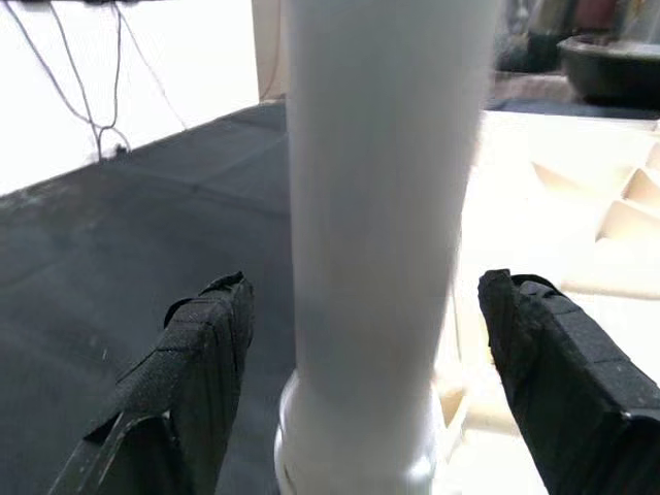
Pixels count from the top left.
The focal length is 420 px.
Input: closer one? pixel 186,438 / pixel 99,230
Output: Pixel 186,438.
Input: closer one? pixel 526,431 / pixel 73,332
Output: Pixel 526,431.
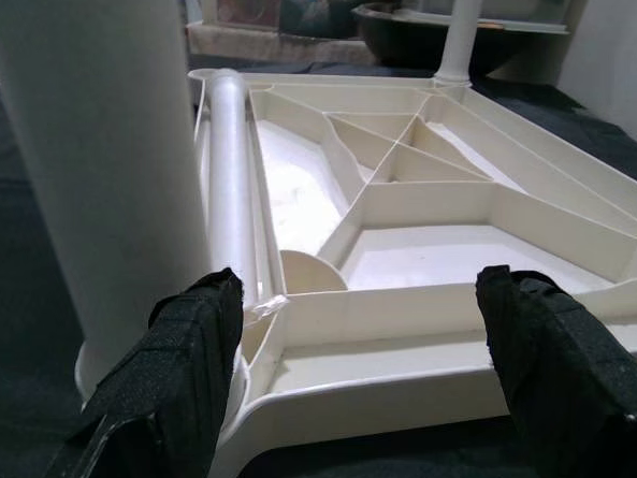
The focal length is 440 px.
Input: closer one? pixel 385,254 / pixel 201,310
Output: Pixel 201,310.
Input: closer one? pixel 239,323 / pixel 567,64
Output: Pixel 239,323.
